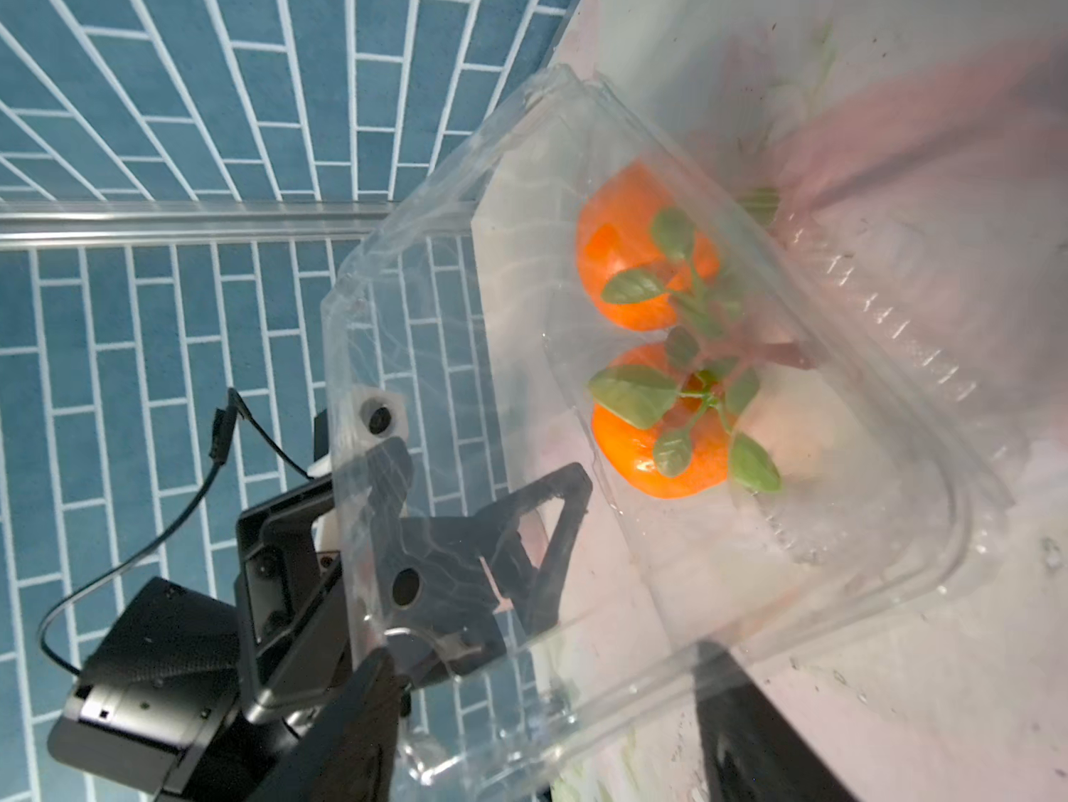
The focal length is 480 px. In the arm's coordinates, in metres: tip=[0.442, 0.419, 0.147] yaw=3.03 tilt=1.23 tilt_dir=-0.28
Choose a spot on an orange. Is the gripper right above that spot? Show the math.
Orange: pixel (618, 441)
Where the gripper would land: (971, 534)
Error right in the picture ~ -0.073 m
Error up in the picture ~ 0.006 m
Picture right, in the arm's axes = (cos(yaw), sin(yaw)) = (cos(3.03), sin(3.03)) = (-0.994, 0.111)
Picture up, in the arm's axes = (-sin(yaw), cos(yaw)) = (-0.111, -0.994)
Move = error right * picture right + error up * picture up = -0.073 * (-0.994, 0.111) + 0.006 * (-0.111, -0.994) = (0.072, -0.014) m
Goal = tip + move = (0.442, 0.419) + (0.072, -0.014) = (0.514, 0.405) m
Distance to move = sqrt(0.072**2 + (-0.014)**2) = 0.073 m
Lined up (within 0.02 m)? 0.073 >= 0.02, so no
